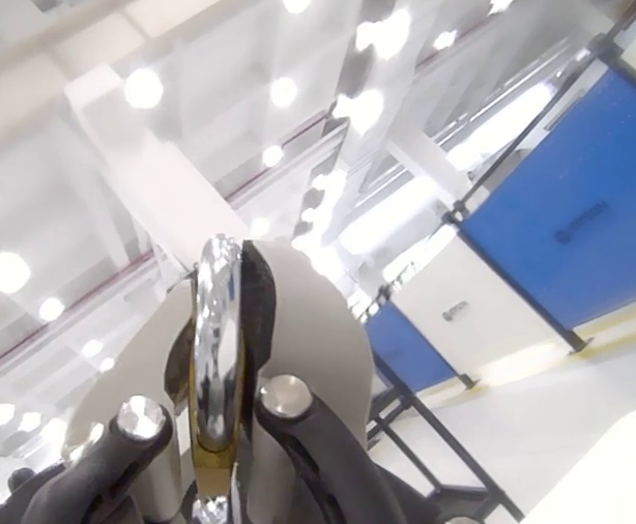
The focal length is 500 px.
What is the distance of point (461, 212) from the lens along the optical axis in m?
3.527

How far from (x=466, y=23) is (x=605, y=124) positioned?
2906mm

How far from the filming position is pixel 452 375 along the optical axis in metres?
4.548

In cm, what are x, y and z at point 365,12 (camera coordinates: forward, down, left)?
(429.1, -203.4, -36.8)

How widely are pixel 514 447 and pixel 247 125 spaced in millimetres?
3084

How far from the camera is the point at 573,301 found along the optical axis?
3302 mm

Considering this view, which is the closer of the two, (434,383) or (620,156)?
(620,156)

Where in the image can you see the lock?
[218, 343]

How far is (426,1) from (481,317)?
249.5cm

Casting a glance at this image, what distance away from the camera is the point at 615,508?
1.659ft

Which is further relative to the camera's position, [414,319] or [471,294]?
[414,319]

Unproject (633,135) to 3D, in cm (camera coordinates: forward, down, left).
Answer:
(240.4, -54.6, -136.0)

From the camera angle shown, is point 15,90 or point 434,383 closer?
point 15,90

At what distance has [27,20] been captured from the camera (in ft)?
8.023

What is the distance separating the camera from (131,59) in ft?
8.616

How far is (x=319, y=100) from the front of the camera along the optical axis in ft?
15.393

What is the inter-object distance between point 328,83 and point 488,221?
2.034 metres

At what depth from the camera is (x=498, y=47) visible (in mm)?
5436
